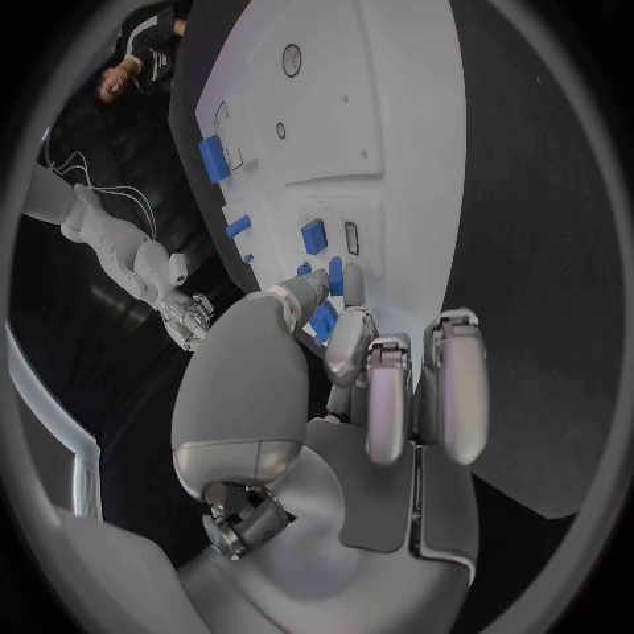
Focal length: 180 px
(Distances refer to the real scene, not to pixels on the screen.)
Between point <386, 139> and point <415, 274>, what's the distance?
~7.8 centimeters

Between point <350, 245> and point <164, 406>, what's the distance?
~102.4 centimeters

Between point <322, 168> and point <404, 288>, what's the distance?
~10.0 centimeters

Find which of point <350, 245> and point <322, 168> lies farther from the camera.
point <350, 245>

Which is farther from the spot the photo was taken from, point <386, 139> or point <415, 274>?
point <415, 274>

Is point <402, 318> farther from the camera than point <164, 406>, or is it the other way around?
point <164, 406>

